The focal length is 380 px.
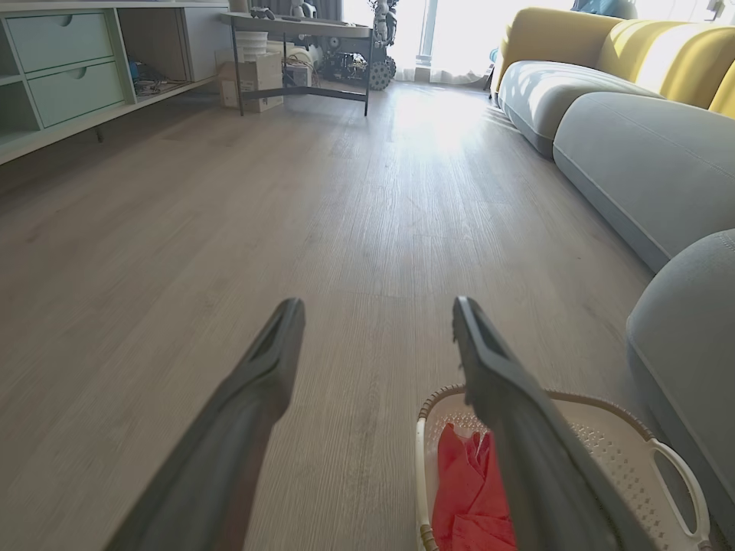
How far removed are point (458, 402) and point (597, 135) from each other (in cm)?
126.3

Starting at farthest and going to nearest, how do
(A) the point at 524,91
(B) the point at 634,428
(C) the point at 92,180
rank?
(A) the point at 524,91, (C) the point at 92,180, (B) the point at 634,428

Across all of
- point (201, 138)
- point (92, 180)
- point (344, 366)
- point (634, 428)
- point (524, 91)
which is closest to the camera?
point (634, 428)

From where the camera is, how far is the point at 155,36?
69.88 inches

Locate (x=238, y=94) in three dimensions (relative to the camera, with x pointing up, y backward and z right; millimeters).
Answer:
(1000, -2061, -712)

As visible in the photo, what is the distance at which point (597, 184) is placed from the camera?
49.04 inches

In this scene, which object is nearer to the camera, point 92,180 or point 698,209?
point 698,209

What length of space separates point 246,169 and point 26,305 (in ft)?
2.833

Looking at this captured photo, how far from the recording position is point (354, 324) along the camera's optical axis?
0.808 m

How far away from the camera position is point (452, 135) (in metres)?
2.067

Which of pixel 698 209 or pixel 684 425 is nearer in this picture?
pixel 684 425

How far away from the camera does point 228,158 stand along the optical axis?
61.62 inches

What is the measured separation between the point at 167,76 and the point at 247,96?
395 mm

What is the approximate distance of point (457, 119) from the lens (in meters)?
2.419

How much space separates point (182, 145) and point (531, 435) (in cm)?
190.4

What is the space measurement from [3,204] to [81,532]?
116.1 centimetres

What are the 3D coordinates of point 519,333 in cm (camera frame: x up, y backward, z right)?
(-12.7, -80.5, 33.2)

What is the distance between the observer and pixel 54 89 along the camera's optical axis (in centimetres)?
117.9

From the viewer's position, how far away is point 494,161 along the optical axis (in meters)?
1.752

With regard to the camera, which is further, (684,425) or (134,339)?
(134,339)

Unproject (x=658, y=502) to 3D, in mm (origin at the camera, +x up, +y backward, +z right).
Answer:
(-266, -411, 338)

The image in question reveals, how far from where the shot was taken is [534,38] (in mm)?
2469

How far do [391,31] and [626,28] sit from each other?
1703mm
